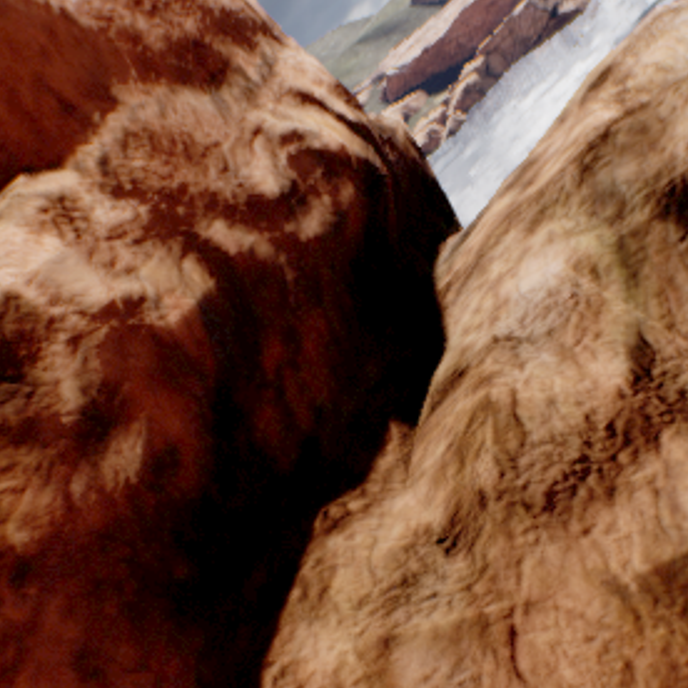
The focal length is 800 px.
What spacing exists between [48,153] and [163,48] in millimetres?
1084

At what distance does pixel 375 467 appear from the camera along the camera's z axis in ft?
12.9

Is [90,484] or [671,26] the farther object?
[671,26]

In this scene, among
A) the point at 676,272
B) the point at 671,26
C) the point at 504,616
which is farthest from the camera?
the point at 671,26

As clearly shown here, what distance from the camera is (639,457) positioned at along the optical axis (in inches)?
129

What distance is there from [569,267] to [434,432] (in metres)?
1.22

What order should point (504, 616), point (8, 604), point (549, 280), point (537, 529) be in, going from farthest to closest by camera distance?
point (549, 280) → point (537, 529) → point (504, 616) → point (8, 604)

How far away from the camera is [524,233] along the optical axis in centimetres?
488

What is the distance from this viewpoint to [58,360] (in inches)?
128

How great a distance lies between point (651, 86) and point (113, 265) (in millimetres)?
3444

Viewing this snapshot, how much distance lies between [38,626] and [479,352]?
2.43 metres

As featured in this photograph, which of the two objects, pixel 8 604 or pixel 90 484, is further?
pixel 90 484

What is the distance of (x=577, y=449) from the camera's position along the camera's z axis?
3.39 metres

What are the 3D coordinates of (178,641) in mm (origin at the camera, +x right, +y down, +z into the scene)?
(-600, 1109, 2914)

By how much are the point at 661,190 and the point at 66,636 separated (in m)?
3.58

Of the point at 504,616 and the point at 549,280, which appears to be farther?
the point at 549,280

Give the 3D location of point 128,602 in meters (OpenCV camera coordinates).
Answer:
(-0.75, 0.93, 2.84)

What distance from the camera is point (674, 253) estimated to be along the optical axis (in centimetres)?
406

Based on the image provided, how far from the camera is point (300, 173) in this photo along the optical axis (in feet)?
15.5

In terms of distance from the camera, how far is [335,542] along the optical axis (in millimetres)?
3487

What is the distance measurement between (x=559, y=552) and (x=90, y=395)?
6.36 ft

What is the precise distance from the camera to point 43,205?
3.87 metres

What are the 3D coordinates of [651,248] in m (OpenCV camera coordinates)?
(1.64, -0.49, 4.14)
